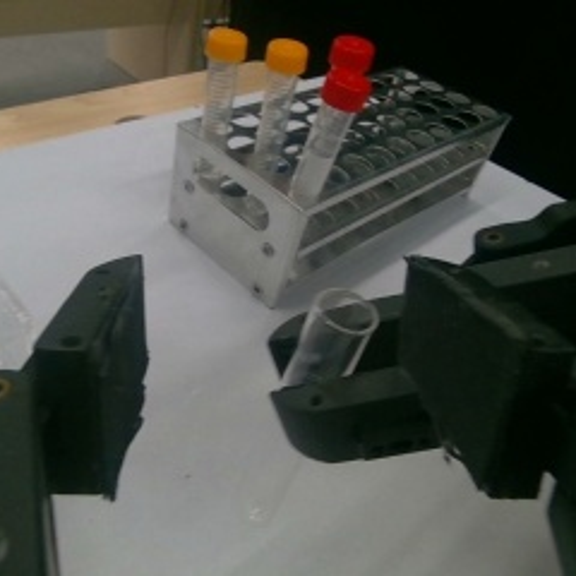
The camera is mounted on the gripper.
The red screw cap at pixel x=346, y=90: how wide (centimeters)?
2.0 cm
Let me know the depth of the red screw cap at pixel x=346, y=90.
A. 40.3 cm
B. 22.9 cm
B
